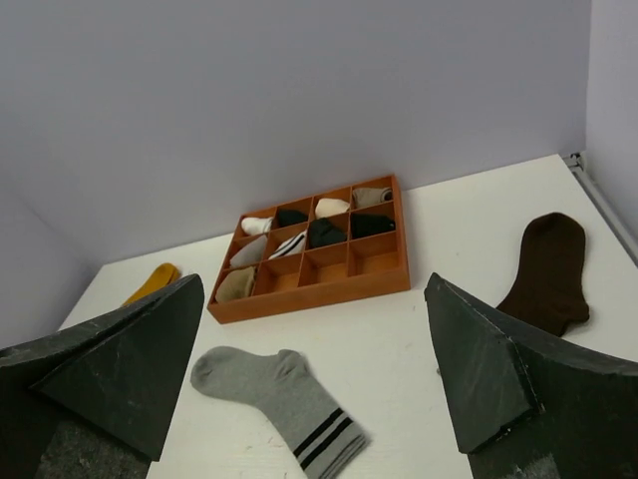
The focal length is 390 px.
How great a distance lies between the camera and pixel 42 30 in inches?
25.42

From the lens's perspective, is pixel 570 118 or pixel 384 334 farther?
pixel 570 118

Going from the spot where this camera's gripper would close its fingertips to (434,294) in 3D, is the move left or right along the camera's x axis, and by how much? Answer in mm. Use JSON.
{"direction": "right", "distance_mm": 44}

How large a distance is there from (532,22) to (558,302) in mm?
410

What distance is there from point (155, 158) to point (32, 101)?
0.777 feet

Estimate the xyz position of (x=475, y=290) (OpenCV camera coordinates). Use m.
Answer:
(0.213, 0.077, 0.561)

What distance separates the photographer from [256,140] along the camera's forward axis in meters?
0.75

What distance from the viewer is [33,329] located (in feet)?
2.89

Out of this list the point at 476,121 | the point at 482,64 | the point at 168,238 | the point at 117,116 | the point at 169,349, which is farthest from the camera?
the point at 168,238

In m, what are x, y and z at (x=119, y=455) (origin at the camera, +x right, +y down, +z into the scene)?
(-0.049, 0.052, 0.092)

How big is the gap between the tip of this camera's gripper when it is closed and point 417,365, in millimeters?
410

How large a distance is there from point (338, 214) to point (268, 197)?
0.617 feet

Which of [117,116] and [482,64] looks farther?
[117,116]

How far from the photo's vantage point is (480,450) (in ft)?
0.32

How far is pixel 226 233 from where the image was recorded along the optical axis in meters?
0.92

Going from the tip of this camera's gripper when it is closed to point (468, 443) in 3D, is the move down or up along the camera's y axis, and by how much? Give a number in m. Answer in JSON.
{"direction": "down", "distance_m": 0.037}

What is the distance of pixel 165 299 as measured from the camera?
0.12m

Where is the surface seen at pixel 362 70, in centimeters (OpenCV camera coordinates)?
(5.8, -27.6, 64.4)

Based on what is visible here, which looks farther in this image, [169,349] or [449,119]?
[449,119]

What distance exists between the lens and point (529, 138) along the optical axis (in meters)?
0.70

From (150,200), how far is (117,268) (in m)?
0.24

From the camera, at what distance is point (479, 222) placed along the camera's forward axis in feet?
2.16

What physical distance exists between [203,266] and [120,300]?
0.22m

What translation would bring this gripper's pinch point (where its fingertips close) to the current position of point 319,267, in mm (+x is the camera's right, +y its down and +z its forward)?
(-8, 36, 554)

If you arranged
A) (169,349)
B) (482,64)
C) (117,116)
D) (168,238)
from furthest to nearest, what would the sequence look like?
1. (168,238)
2. (117,116)
3. (482,64)
4. (169,349)

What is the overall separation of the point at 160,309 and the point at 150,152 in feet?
2.53

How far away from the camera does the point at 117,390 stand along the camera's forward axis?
9.1 cm
